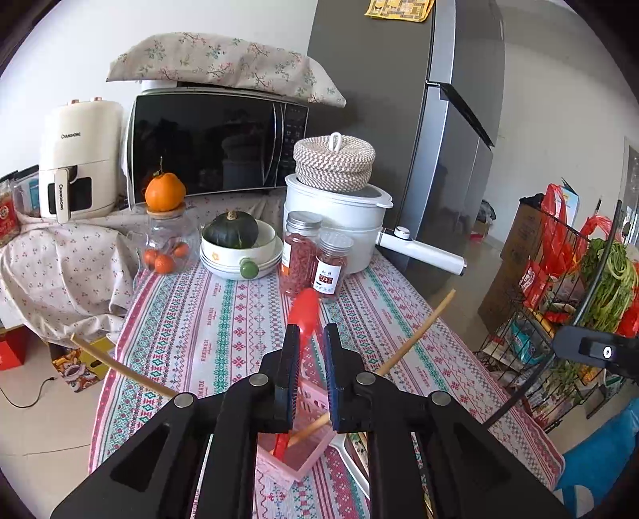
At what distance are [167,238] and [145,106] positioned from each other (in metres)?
0.29

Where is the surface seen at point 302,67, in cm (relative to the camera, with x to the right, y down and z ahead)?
(-2.5, -52.1, 47.4)

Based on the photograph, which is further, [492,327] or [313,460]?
[492,327]

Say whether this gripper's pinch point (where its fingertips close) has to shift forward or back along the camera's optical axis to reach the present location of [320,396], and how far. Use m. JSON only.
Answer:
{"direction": "forward", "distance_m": 0.053}

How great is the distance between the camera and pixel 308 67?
0.48 meters

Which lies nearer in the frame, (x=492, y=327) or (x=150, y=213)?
(x=150, y=213)

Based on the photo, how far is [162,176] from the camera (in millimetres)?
365

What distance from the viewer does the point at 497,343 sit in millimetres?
452

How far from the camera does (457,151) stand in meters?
0.60

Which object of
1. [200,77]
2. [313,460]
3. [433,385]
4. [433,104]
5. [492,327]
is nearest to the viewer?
[313,460]

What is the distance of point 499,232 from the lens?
228.2cm

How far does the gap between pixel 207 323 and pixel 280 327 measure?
0.12m

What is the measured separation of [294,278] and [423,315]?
0.27m

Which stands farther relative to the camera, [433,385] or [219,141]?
[219,141]

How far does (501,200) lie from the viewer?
2.17 metres

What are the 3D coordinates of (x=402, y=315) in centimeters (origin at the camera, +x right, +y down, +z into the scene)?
(17.8, 9.0, 45.4)

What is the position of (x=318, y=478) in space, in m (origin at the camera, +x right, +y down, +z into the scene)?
(0.006, 0.216, 0.184)

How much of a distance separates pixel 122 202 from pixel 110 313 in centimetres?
29.1

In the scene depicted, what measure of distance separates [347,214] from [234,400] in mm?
416

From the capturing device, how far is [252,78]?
1.405 ft

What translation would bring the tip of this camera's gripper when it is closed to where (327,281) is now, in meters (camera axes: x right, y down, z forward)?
(0.027, -0.014, 0.296)

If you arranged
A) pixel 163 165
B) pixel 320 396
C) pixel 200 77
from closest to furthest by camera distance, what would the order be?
pixel 320 396
pixel 200 77
pixel 163 165

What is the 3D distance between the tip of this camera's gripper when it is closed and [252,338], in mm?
247

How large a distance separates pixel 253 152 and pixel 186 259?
310 mm

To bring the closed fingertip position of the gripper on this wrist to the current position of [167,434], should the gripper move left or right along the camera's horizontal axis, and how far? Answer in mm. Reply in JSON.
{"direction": "left", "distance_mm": 42}

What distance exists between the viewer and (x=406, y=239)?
50.6cm

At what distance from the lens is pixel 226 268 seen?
428 mm
